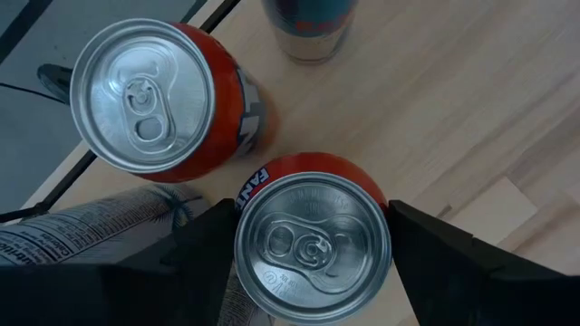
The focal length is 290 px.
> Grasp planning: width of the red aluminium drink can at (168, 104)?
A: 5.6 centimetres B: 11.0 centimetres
A
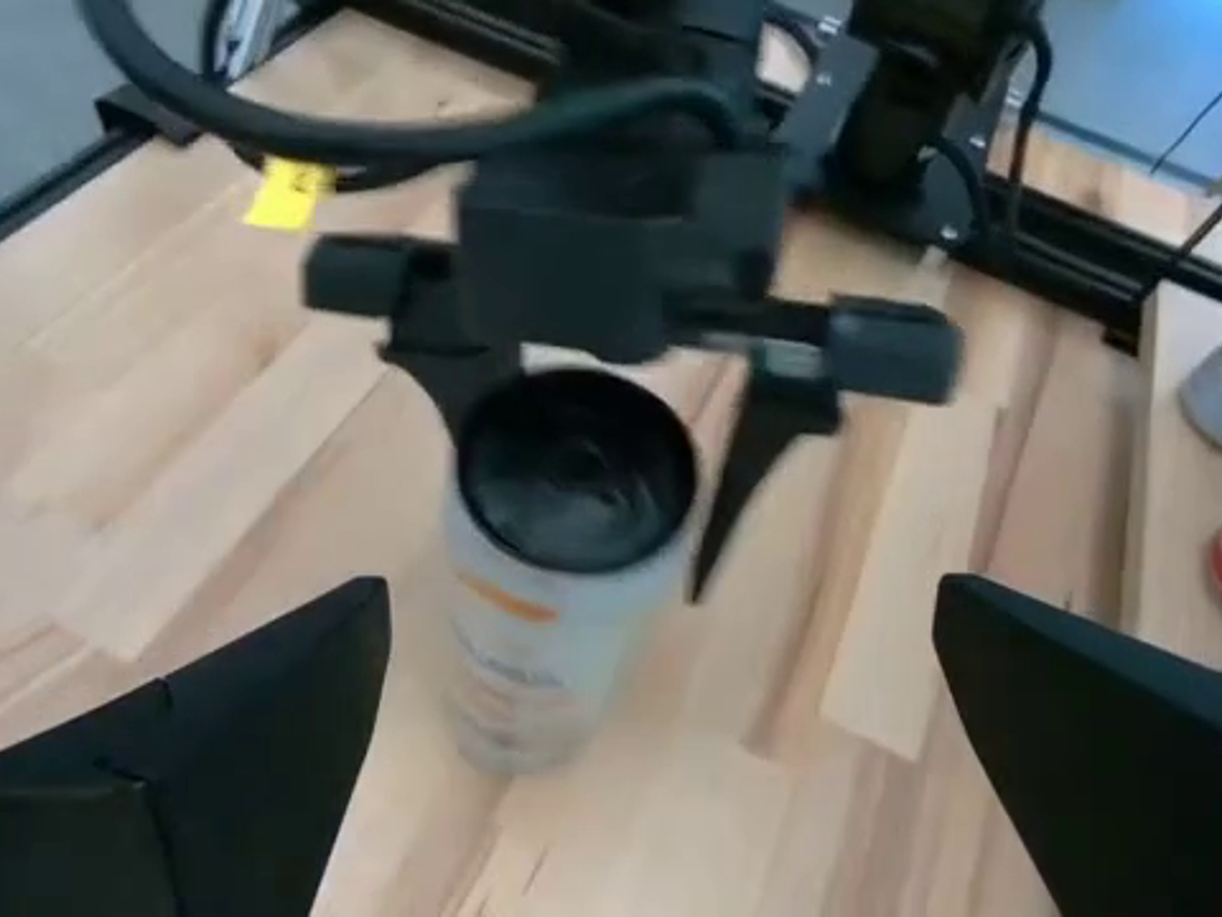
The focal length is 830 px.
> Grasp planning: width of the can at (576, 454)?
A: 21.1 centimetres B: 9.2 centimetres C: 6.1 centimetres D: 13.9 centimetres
C
